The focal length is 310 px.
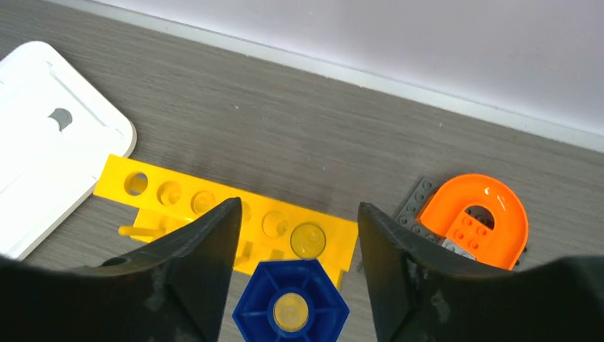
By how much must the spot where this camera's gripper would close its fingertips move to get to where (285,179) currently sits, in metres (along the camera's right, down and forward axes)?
(-0.017, -0.009, 0.204)

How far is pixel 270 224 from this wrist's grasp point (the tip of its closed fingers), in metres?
0.110

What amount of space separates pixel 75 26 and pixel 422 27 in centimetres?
44.7

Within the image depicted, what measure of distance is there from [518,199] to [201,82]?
39.7 centimetres

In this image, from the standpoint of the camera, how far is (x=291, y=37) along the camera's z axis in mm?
371

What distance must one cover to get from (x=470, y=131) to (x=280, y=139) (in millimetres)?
223

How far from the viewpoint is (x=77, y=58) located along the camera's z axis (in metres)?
0.403

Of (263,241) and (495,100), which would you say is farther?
(495,100)

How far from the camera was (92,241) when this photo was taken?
34.5 cm

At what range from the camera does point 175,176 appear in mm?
265

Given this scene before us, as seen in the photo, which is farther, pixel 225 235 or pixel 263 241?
pixel 263 241

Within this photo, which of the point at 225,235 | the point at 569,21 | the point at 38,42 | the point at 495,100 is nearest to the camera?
the point at 225,235

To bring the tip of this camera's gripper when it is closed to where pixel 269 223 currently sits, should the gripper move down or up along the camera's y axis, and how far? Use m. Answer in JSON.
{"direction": "down", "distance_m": 0.025}

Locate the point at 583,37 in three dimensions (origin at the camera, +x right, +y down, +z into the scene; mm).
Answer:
(228, -110, 249)

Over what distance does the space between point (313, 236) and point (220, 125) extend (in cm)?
19.8

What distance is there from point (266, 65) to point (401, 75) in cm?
16.7

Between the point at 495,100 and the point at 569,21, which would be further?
the point at 495,100

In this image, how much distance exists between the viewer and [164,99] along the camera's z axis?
383 mm

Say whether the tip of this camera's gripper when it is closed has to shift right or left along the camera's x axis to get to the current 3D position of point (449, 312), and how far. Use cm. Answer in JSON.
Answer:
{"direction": "right", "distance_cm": 2.9}

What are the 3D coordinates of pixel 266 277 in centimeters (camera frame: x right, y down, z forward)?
(-2.0, 5.5, 15.9)

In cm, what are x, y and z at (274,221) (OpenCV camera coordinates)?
(-2.4, 4.0, 25.3)

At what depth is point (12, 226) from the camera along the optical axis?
13.79 inches

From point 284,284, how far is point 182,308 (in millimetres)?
89

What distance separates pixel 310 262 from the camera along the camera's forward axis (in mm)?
162

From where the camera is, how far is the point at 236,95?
38.0cm

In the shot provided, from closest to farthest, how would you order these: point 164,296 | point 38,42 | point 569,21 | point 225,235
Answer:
point 164,296 → point 225,235 → point 569,21 → point 38,42

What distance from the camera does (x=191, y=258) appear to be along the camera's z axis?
8.2 cm
